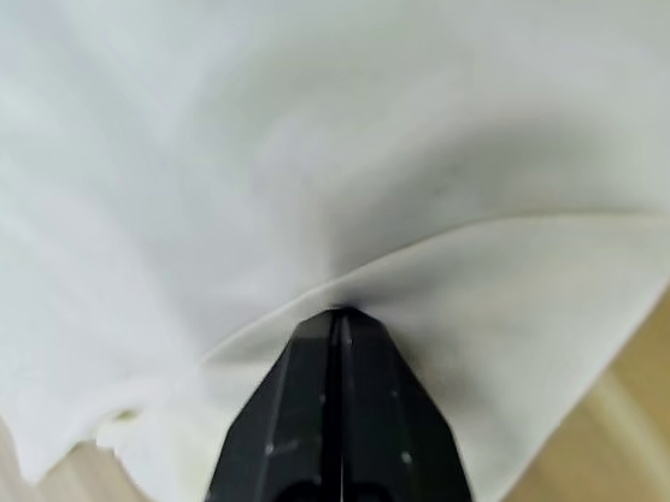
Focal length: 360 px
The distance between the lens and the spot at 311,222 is 0.087 meters.
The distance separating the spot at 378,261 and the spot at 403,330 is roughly 0.018 meters.
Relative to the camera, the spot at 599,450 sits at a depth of 0.078 meters.
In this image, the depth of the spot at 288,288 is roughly 0.095 meters.
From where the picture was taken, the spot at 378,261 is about 0.084 meters away.
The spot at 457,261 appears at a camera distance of 0.078 meters.
